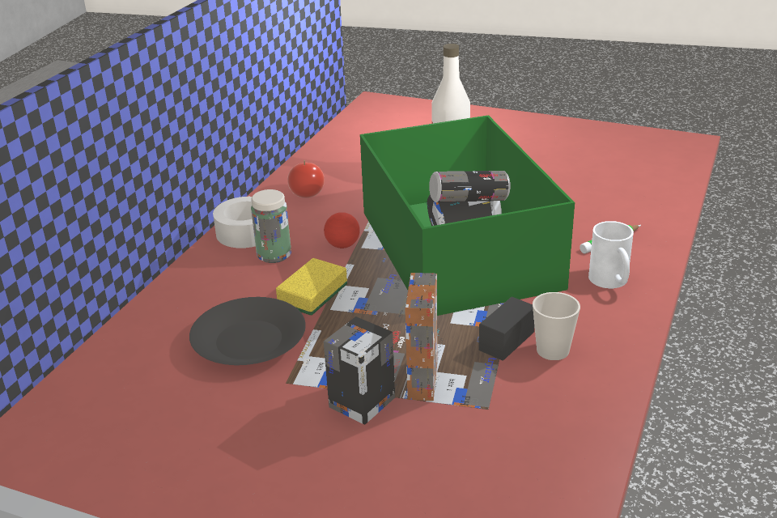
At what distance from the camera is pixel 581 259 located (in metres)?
1.708

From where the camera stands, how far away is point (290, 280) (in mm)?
1615

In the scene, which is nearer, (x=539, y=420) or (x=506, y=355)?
(x=539, y=420)

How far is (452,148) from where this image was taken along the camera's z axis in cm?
185.5

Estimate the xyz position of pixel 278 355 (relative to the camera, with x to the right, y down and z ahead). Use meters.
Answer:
(-0.170, 0.148, 1.455)

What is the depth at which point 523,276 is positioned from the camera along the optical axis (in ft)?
5.189

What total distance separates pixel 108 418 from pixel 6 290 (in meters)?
0.257

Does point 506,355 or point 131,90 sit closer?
point 506,355

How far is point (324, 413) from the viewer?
1.374 metres

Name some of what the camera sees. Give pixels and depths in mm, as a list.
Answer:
- block (506,329): 1445 mm
- box (359,369): 1298 mm

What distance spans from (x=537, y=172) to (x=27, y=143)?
32.83 inches

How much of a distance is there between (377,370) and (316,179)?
26.27 inches

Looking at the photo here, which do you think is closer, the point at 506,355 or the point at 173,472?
the point at 173,472

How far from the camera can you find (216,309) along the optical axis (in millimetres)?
1570

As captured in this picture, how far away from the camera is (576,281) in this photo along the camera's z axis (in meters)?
1.648

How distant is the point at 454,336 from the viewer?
152.2cm

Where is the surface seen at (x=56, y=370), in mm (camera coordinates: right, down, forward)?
(-519, 174, 1481)

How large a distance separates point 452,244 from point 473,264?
0.057 meters
